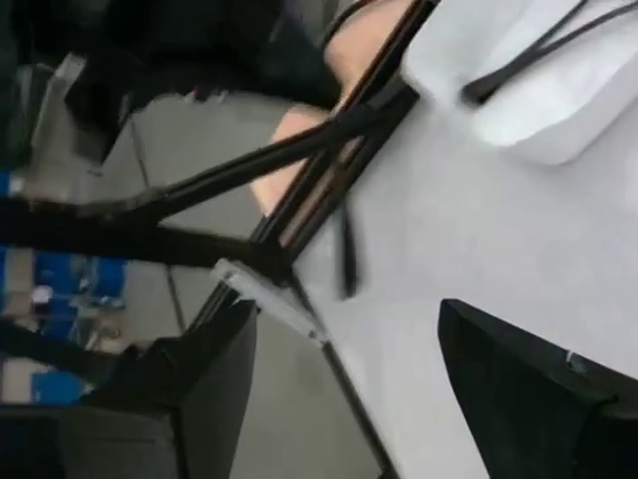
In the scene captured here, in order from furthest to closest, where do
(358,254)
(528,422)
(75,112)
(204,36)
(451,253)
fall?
(358,254)
(451,253)
(75,112)
(204,36)
(528,422)

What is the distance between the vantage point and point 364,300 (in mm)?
449

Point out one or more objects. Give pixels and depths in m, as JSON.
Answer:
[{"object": "white bin", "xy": [549, 69], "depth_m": 0.339}]

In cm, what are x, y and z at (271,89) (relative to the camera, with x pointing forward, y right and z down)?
(16.5, -1.8, -5.8)

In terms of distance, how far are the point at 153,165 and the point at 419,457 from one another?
3.155 metres

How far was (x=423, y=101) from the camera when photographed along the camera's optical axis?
43.0cm

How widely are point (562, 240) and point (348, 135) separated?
21.1 cm

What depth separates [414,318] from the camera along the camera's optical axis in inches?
15.86

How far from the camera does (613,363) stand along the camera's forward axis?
287 millimetres

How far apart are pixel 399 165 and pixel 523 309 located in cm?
18.4

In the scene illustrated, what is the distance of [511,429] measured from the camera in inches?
3.00

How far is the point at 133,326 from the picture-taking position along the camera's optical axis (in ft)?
10.372

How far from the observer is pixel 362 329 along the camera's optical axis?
446mm

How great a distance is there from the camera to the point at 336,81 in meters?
0.168

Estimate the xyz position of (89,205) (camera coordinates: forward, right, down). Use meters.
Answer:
(0.382, -0.208, -0.031)

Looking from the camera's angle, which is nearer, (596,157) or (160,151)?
(596,157)

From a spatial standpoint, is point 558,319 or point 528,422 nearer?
point 528,422

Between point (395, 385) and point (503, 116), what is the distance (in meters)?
0.257
